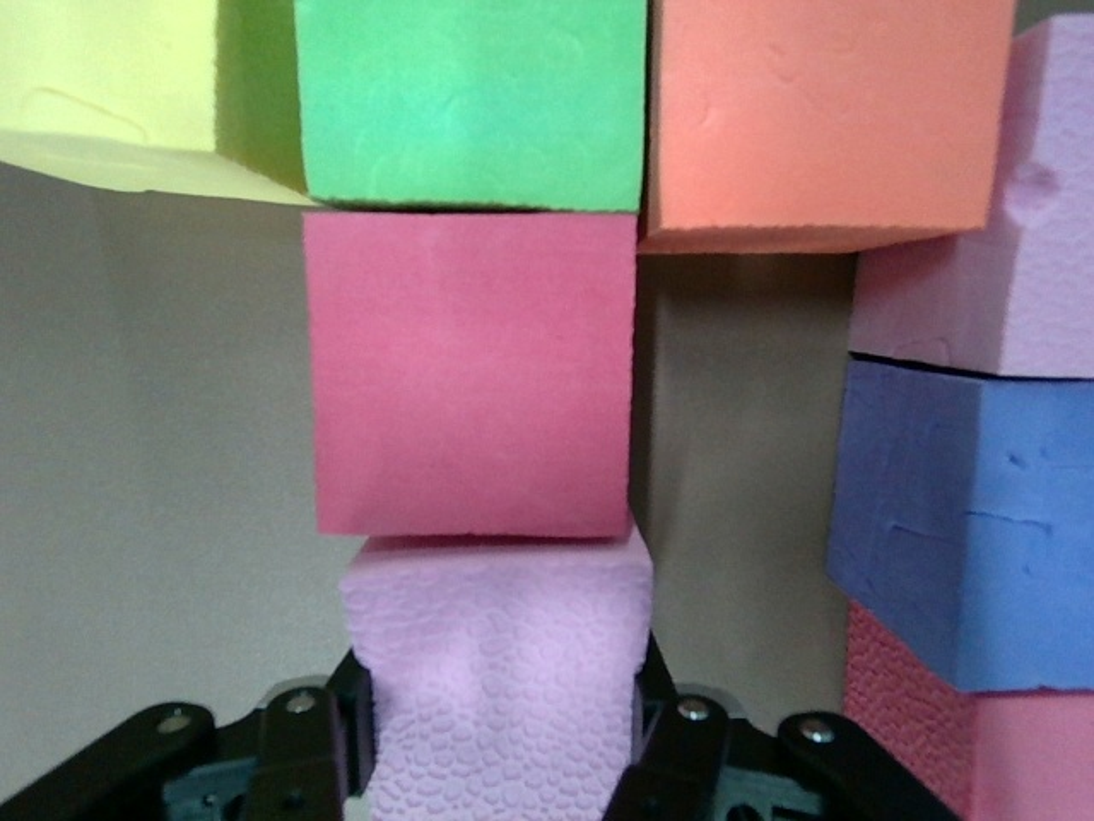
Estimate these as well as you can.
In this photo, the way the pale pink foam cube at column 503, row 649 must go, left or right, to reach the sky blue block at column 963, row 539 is right.
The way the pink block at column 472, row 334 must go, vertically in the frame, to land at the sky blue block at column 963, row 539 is down.
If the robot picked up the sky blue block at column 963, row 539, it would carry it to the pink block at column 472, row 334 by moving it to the left in the frame.
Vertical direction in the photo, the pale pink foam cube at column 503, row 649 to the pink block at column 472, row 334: up.
